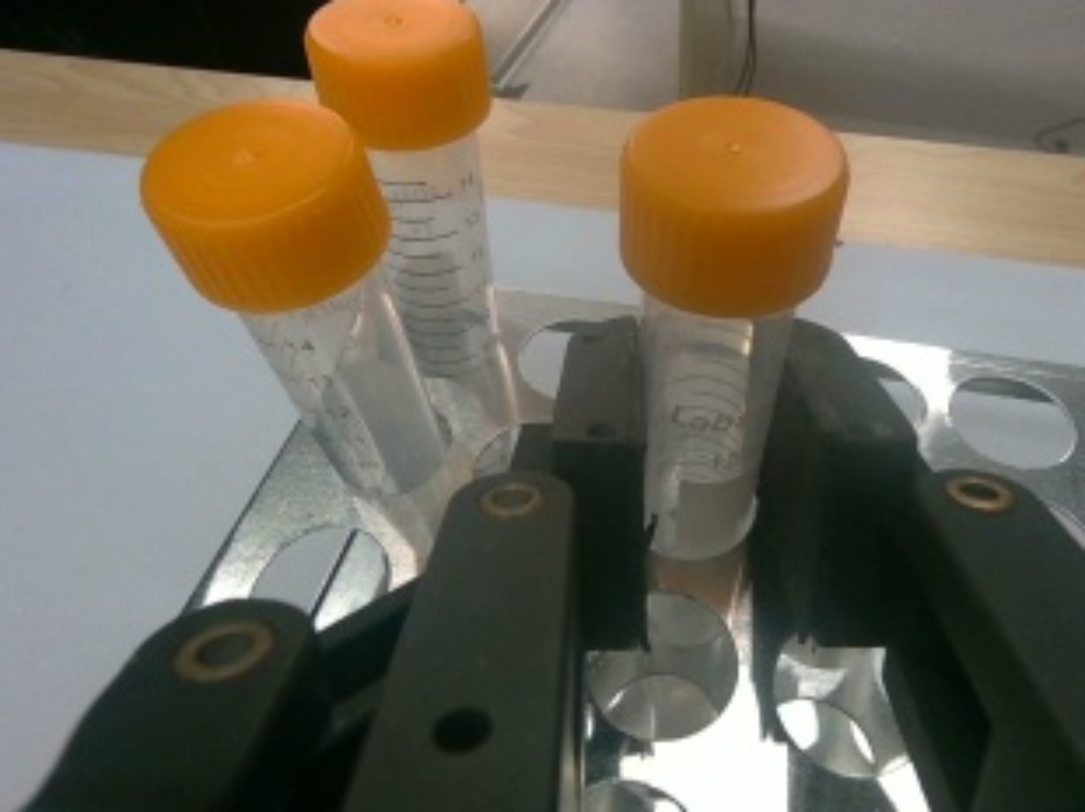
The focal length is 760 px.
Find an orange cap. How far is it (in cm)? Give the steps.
Pixel: (264, 204)
Opposite edges: (174, 251), (365, 155)
Apparent size = √((365 - 174)² + (251 - 155)²) = 214 px
Real size ≈ 2.0 cm
Distance from the camera = focal length · real size / apparent size = 760 · 2.0 / 214 = 7.1 cm
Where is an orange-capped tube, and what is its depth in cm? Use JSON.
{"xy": [733, 162], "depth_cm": 5.9}
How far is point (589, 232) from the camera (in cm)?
26.3
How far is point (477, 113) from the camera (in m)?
0.089
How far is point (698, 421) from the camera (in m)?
0.077
